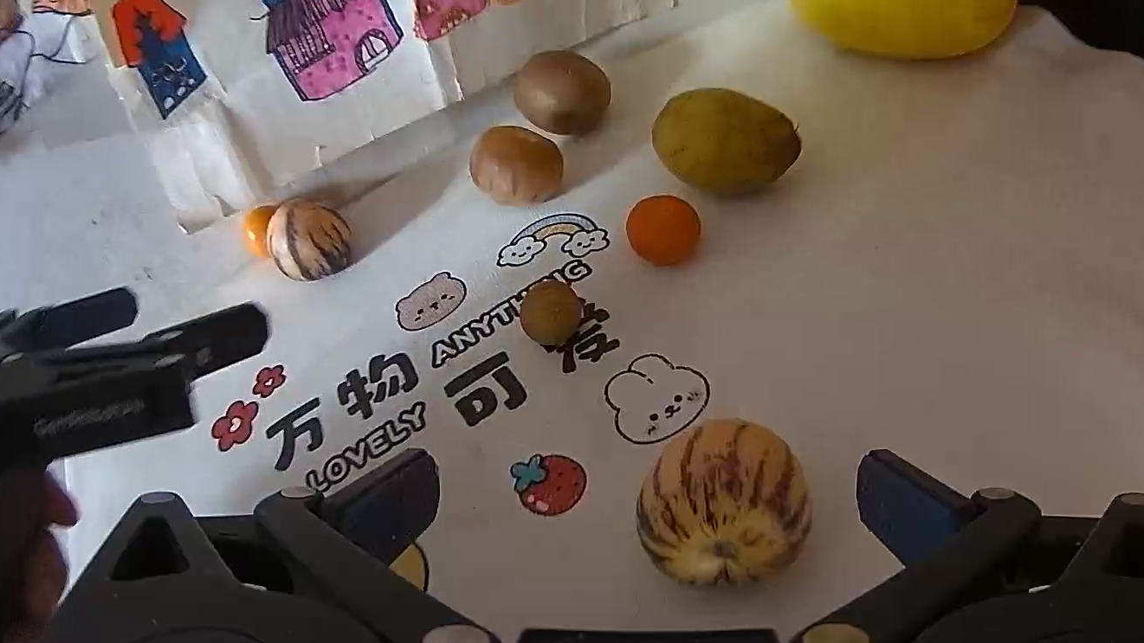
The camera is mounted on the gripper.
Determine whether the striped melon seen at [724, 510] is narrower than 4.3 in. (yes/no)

yes

